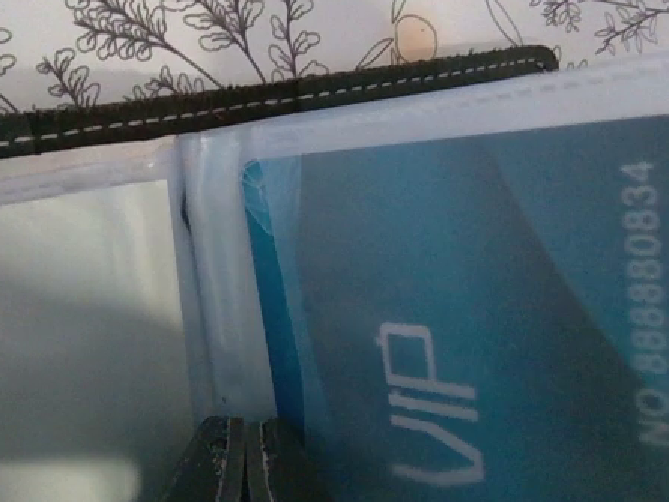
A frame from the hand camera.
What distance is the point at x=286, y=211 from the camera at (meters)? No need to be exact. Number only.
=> 0.09
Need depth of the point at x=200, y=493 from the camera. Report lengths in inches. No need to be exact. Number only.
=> 3
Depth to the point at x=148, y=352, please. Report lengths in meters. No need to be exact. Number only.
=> 0.09
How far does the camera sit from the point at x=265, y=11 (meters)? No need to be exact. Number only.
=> 0.10
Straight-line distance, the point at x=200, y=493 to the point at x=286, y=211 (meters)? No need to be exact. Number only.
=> 0.04
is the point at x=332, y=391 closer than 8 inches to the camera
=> Yes
